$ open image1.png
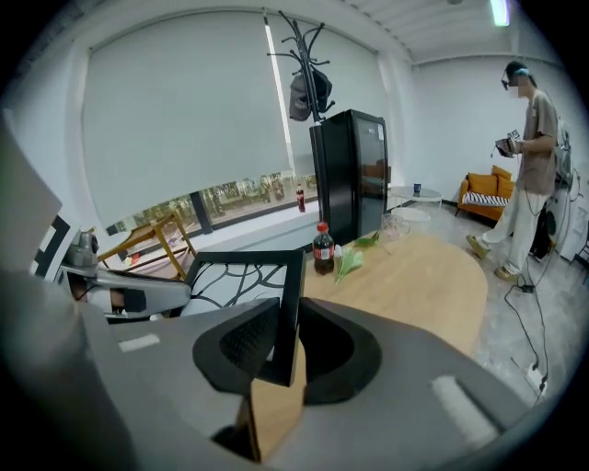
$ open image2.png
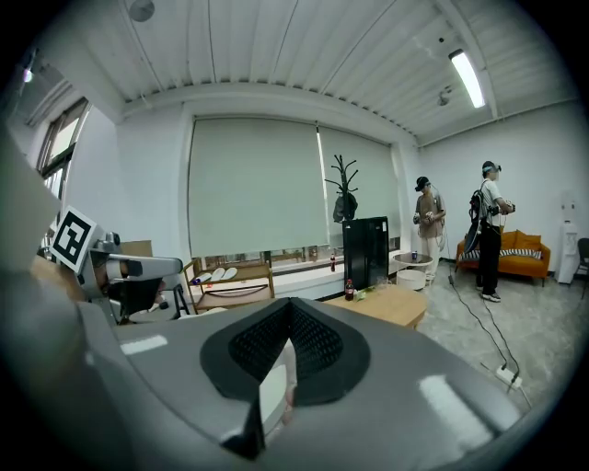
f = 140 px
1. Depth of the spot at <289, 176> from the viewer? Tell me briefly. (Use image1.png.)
119.6 cm from the camera.
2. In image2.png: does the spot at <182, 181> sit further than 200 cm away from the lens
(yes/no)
no
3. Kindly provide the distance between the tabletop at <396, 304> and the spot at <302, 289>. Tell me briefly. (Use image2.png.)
About 98.6 cm.
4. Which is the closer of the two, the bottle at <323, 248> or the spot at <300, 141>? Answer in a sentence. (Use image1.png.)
The bottle at <323, 248> is closest.
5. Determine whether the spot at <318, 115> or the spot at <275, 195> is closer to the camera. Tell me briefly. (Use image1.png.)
Closer: the spot at <318, 115>
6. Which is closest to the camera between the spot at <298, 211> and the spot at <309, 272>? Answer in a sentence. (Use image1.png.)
Pretty sure it's the spot at <309, 272>.
